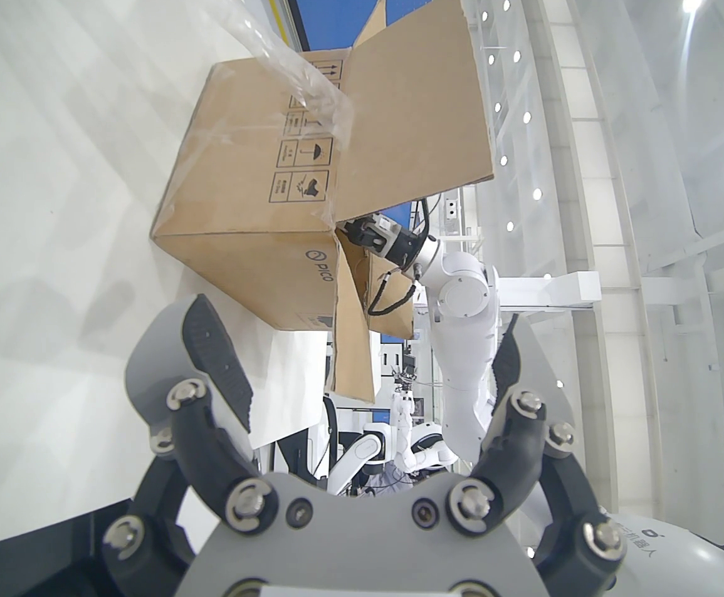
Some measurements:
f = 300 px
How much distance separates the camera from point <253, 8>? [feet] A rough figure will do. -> 5
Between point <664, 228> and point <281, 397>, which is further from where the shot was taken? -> point <664, 228>
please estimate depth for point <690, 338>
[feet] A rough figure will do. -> 19
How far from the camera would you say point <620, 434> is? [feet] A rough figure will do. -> 20
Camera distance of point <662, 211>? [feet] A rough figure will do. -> 19
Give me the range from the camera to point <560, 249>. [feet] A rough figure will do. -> 23
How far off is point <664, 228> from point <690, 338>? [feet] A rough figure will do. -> 8
